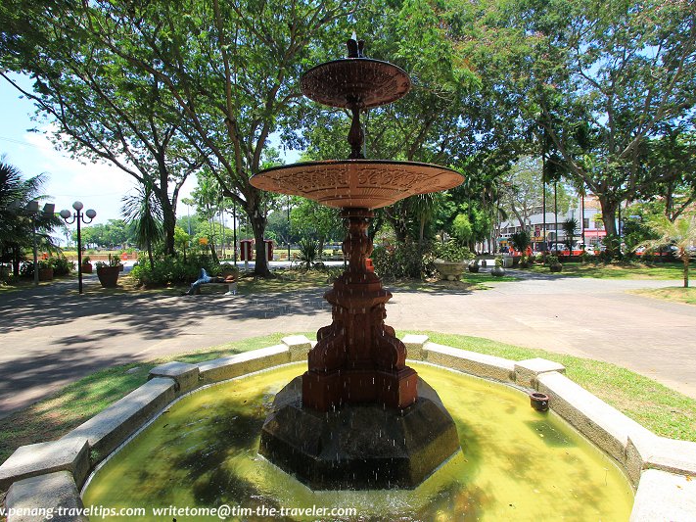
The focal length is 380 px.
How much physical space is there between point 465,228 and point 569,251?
9.54 metres

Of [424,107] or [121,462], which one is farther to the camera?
[424,107]

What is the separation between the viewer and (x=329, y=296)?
3557 mm

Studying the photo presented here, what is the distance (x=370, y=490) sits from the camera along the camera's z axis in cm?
269

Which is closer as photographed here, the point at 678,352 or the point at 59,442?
the point at 59,442

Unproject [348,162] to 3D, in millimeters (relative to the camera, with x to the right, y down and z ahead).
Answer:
(3, -706, 2700)

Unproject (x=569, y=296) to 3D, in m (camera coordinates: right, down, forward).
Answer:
(7.65, 1.22, 12.84)

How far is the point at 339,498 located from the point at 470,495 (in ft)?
2.96

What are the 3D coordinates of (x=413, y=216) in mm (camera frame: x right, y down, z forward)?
(3536, -2364, 20174)

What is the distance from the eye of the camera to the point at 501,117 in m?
22.0

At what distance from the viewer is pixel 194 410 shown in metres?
3.95

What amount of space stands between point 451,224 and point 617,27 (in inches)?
823

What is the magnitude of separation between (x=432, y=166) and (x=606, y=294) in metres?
13.7

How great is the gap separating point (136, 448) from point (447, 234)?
133 feet

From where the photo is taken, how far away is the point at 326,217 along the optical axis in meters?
32.6

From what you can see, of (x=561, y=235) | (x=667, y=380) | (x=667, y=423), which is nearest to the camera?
(x=667, y=423)

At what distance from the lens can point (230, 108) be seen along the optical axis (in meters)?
14.0

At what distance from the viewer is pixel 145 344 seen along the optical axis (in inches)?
263

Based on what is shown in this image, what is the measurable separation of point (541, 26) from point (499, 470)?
26.7 m

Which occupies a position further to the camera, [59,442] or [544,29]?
[544,29]

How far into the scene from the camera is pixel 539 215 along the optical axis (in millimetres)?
69763

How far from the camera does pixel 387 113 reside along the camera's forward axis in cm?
1925

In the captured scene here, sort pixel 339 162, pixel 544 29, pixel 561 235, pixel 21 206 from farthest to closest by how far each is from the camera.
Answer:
pixel 561 235
pixel 544 29
pixel 21 206
pixel 339 162
